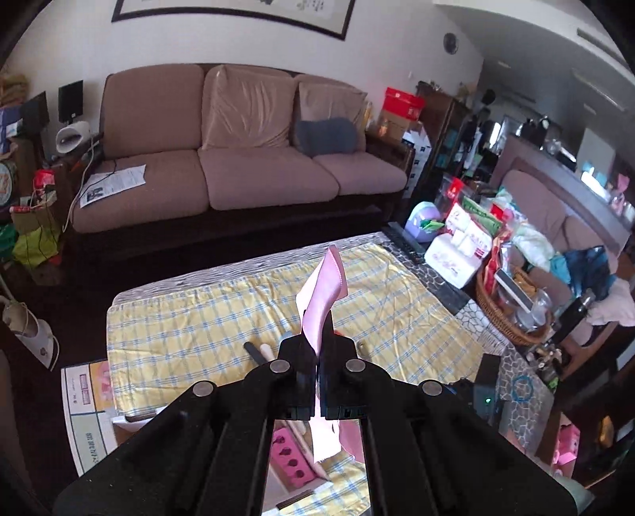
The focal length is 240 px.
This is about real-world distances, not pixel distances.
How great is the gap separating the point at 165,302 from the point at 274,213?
0.722m

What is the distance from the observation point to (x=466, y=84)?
215.0cm

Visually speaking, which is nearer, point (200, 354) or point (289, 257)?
point (200, 354)

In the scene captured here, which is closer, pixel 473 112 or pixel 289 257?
pixel 289 257

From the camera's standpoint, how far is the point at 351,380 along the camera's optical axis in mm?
77

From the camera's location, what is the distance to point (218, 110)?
41.98 inches

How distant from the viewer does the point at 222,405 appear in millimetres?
67

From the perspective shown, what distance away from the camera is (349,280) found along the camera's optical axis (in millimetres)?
596

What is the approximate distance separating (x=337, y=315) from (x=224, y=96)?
1244 mm

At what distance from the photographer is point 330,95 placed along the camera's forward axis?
137.2 cm

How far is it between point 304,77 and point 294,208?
952 millimetres

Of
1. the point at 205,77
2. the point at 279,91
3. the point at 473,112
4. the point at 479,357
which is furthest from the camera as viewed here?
the point at 473,112

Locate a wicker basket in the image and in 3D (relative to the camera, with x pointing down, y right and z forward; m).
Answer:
(511, 305), at (0.141, 0.560, 0.524)

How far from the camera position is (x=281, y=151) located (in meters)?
1.265

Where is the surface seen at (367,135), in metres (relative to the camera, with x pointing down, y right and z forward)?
(-0.924, 0.401, 1.698)

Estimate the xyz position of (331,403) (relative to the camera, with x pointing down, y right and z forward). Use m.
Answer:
(0.049, 0.005, 0.070)

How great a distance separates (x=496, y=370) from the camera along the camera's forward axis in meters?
0.217

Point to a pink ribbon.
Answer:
[323, 293]

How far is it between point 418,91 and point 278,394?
288.6 centimetres
